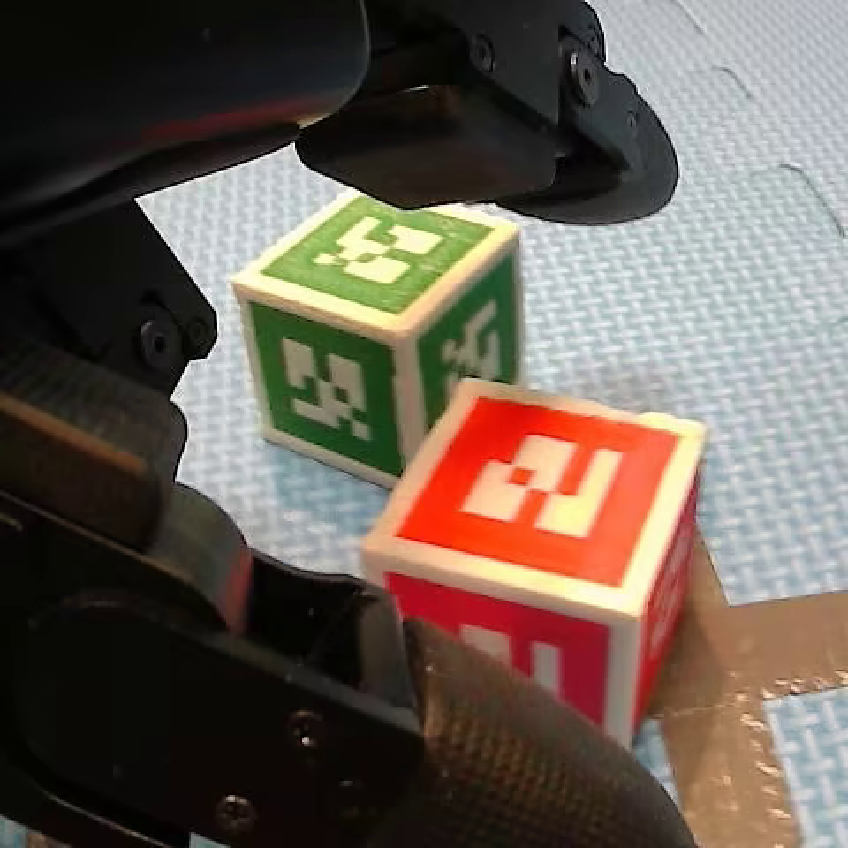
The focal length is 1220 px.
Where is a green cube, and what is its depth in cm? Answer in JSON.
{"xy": [380, 325], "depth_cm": 16.6}
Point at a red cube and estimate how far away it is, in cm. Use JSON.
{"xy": [539, 532], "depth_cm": 13.3}
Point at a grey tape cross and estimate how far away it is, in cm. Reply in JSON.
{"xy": [831, 645], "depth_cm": 16.4}
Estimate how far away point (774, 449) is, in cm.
19.6
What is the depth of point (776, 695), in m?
0.159
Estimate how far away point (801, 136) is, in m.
0.276
